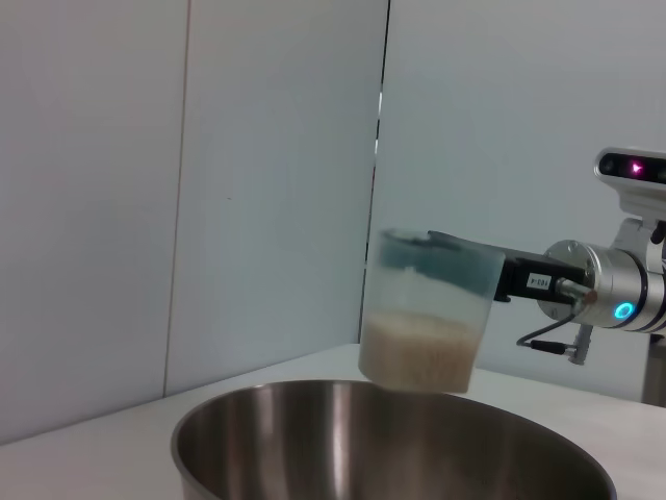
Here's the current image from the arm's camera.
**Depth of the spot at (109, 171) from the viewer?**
Around 57.6 cm.

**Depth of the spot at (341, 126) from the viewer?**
Around 92.2 cm.

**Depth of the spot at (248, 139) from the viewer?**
Around 74.1 cm.

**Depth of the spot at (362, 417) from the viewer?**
Around 42.3 cm.

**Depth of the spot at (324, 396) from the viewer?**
Around 42.2 cm.

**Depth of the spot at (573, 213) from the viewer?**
Around 86.7 cm.

